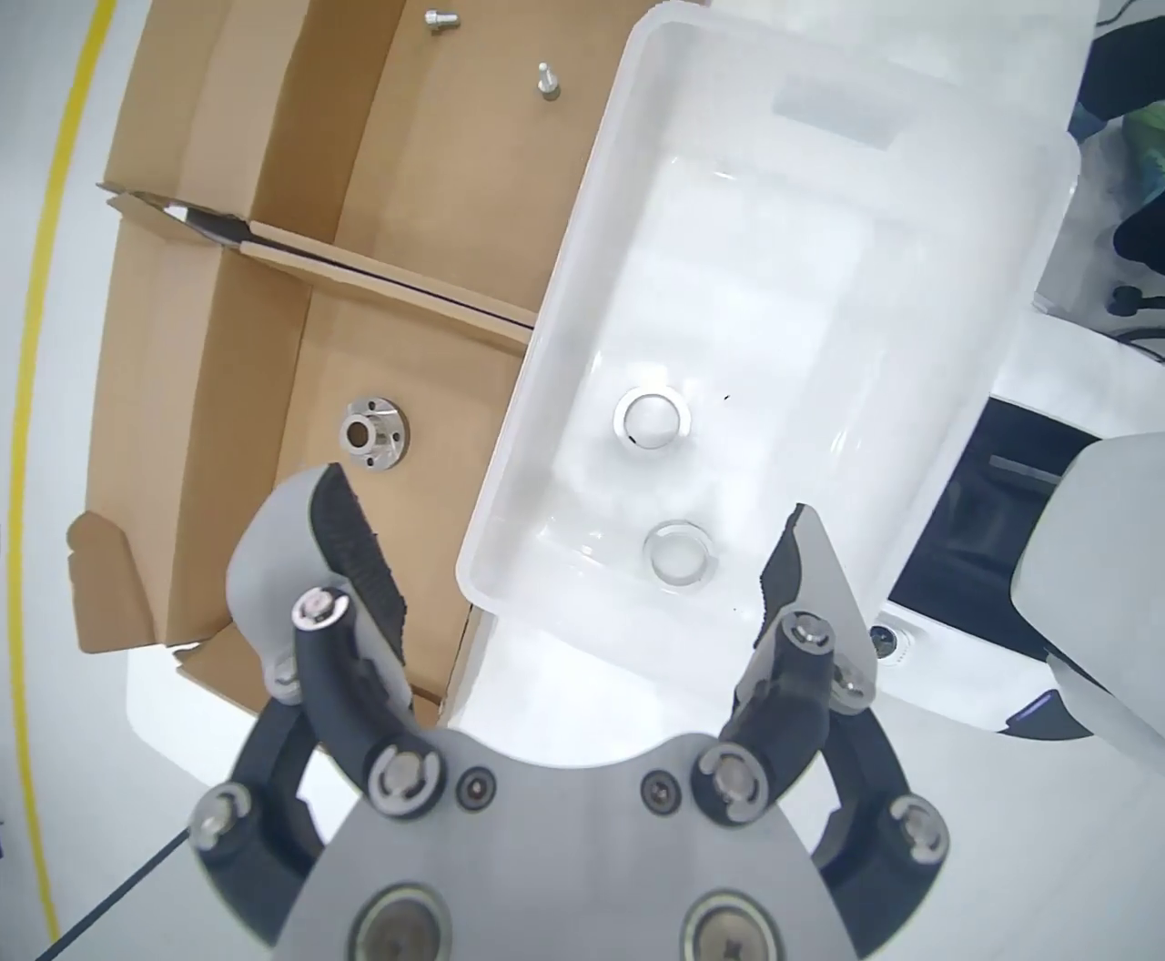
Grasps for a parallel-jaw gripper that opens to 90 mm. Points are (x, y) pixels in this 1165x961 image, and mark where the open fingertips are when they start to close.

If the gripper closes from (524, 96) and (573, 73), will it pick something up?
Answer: Yes

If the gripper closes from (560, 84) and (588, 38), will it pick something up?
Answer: No

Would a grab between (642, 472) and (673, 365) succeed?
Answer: Yes

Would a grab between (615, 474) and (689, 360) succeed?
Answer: Yes

